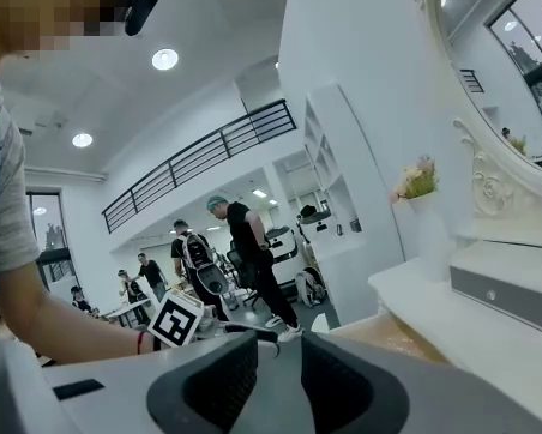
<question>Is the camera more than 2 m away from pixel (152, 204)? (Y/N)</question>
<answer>Y</answer>
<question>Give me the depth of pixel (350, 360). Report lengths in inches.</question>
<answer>about 2.3 in</answer>
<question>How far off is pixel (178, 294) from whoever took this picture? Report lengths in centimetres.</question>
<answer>about 23.9 cm</answer>
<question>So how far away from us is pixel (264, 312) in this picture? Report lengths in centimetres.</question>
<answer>about 241.4 cm</answer>
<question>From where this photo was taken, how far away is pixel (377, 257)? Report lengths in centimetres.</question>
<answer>about 112.0 cm</answer>
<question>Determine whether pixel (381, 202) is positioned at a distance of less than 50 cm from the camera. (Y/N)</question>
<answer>N</answer>
